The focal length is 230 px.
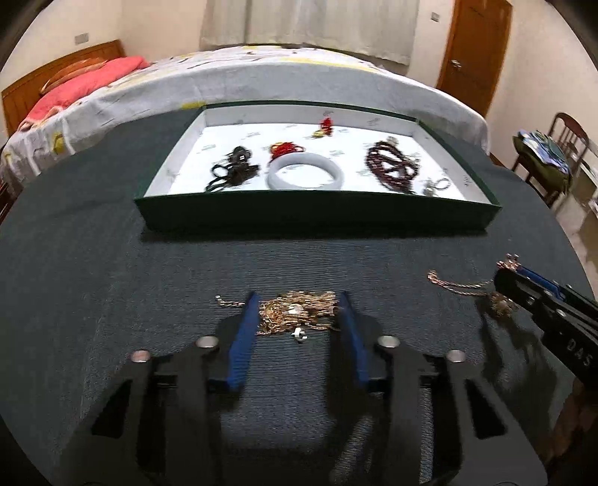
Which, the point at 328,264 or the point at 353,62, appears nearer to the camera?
the point at 328,264

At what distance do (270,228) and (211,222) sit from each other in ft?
0.14

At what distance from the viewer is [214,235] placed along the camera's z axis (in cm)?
15.8

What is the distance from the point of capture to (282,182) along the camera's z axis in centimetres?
19.1

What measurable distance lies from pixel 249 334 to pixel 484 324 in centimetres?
16.4

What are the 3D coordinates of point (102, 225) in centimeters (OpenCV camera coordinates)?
(-18.1, -1.5, 15.4)

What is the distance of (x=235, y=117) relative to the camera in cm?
27.8

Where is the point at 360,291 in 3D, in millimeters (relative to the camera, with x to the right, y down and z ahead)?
(38, 31, 138)

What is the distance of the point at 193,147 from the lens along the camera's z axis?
0.784 feet

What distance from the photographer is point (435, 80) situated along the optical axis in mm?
1458

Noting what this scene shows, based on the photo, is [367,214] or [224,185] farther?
[224,185]

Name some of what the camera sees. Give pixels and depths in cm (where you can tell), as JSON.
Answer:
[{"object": "dark cloth-covered table", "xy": [93, 262]}, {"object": "green tray", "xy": [317, 215], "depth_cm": 15.6}]

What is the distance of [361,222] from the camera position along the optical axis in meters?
0.17

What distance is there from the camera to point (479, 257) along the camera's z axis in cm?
16.5

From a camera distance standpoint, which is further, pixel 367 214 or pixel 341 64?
pixel 341 64

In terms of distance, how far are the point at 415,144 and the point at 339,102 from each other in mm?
239

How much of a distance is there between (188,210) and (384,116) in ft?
0.99

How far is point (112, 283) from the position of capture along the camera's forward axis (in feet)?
0.40
